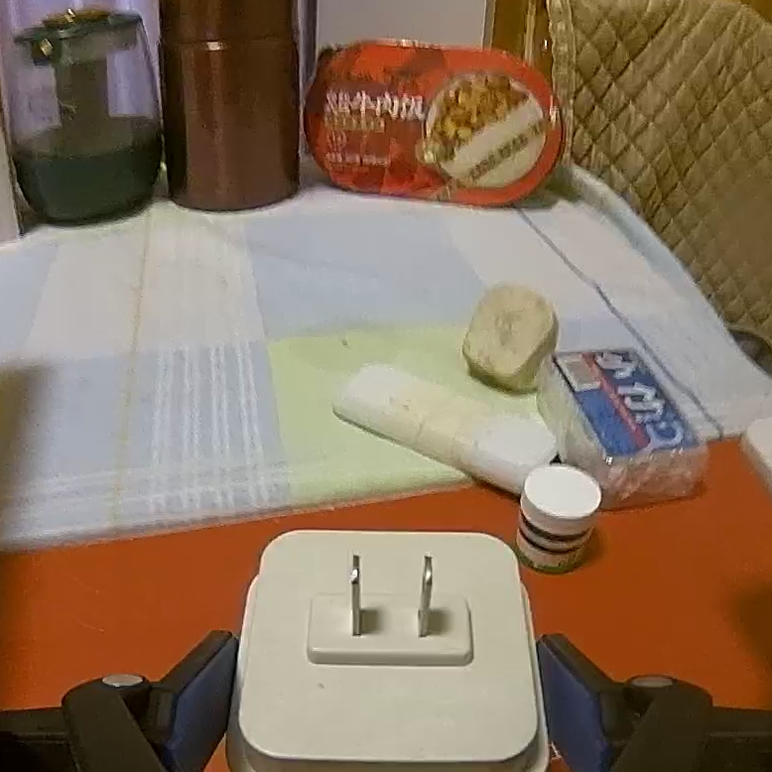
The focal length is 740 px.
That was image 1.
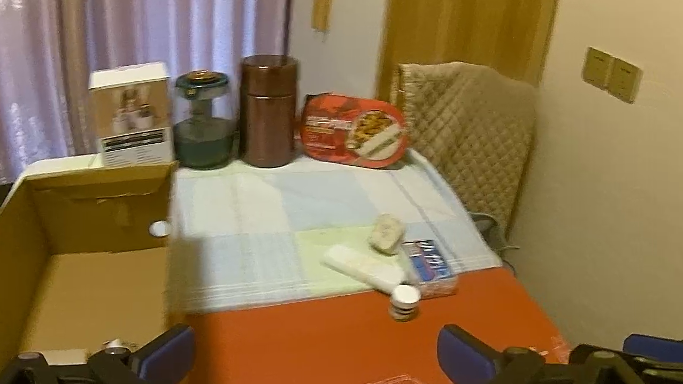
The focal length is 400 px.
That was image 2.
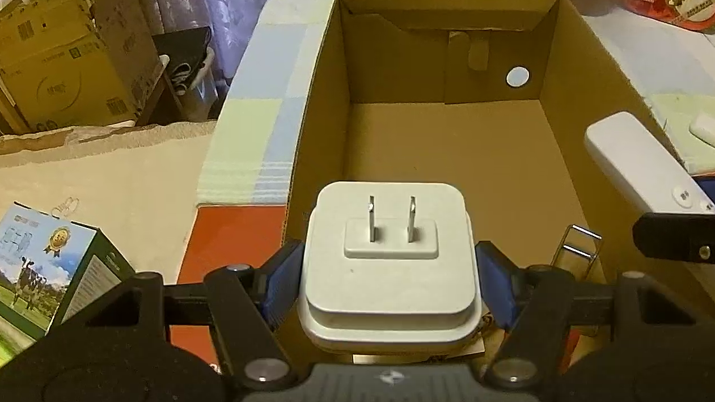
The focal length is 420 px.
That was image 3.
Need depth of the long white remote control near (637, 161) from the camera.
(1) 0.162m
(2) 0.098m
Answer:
(1) 0.162m
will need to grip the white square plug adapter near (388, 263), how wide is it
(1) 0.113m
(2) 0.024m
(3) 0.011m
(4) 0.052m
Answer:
(4) 0.052m
